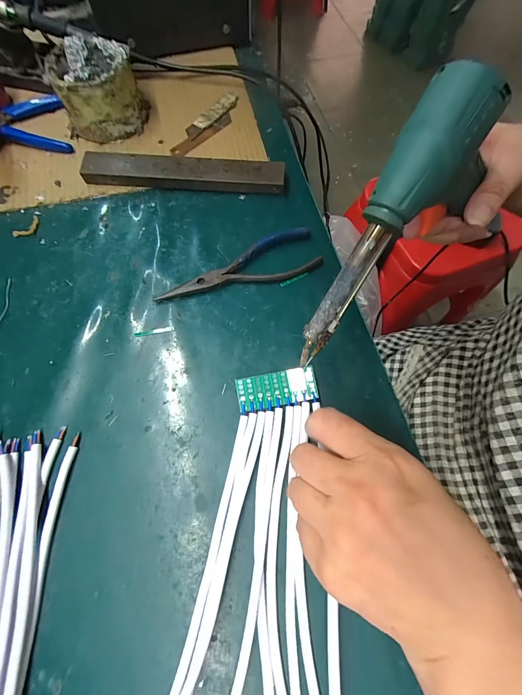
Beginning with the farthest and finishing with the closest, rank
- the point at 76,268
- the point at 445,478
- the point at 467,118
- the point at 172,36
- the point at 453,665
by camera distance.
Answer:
the point at 172,36 > the point at 76,268 > the point at 445,478 > the point at 467,118 > the point at 453,665

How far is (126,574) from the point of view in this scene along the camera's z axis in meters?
0.214

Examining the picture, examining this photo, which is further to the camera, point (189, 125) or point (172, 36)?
point (172, 36)

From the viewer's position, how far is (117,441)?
24.5cm

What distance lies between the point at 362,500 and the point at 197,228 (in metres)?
0.283

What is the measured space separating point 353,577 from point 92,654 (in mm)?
180

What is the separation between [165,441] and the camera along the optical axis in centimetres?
24.5

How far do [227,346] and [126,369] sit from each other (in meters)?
0.088

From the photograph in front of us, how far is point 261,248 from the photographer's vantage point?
301 mm

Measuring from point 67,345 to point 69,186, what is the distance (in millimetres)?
185

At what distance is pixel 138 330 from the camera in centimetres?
28.0

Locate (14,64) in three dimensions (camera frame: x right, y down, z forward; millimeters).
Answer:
(-296, -340, 379)

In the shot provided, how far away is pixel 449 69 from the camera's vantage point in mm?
167

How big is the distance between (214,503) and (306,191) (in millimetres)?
311

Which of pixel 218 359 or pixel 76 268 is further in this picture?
pixel 76 268

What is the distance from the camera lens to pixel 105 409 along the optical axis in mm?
255

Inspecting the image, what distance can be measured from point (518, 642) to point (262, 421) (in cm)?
17.0

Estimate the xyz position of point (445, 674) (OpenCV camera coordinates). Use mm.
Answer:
(82, 145, 140)

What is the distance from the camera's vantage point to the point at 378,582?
14.6 cm

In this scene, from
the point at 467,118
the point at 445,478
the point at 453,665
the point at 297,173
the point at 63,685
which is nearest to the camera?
the point at 453,665

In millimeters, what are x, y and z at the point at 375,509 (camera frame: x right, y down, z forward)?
(54, 76, 148)

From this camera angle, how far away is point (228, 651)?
19.9cm

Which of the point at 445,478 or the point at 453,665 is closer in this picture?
the point at 453,665
